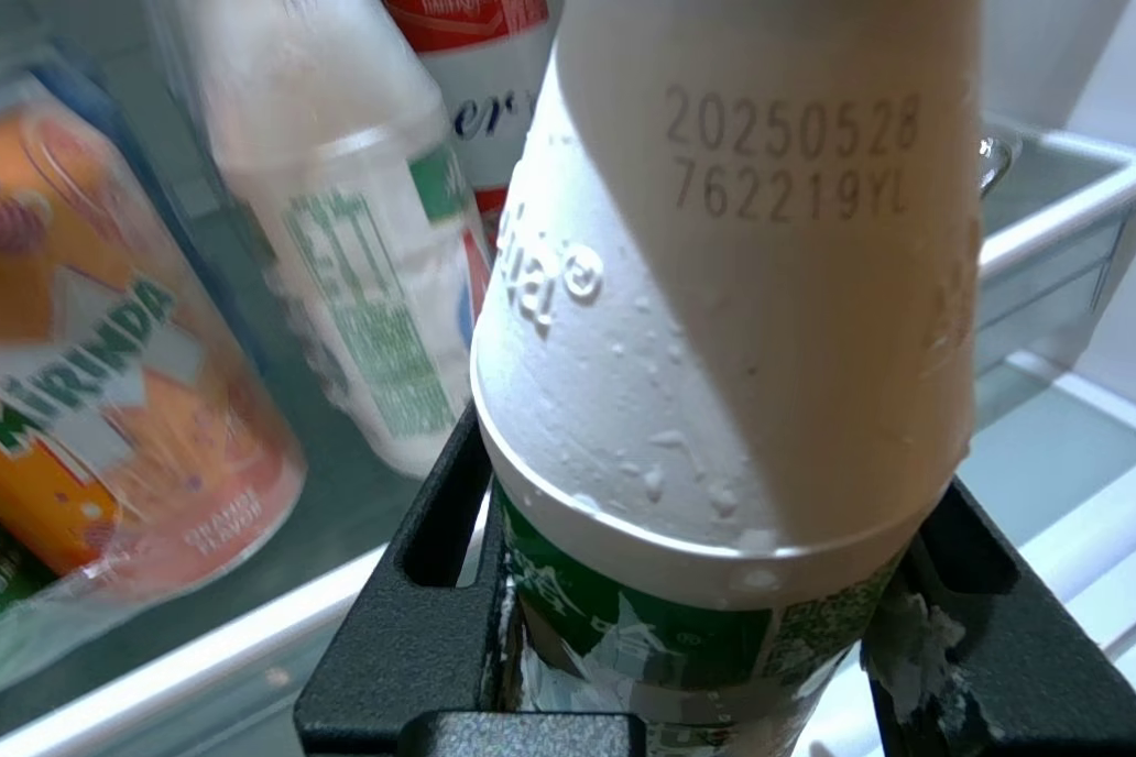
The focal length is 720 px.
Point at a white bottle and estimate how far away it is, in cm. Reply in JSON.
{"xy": [321, 97], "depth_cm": 14.4}
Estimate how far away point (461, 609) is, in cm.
7.9
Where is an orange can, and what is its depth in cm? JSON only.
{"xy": [96, 416], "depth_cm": 14.3}
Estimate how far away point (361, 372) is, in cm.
17.4
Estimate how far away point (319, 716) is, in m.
0.068
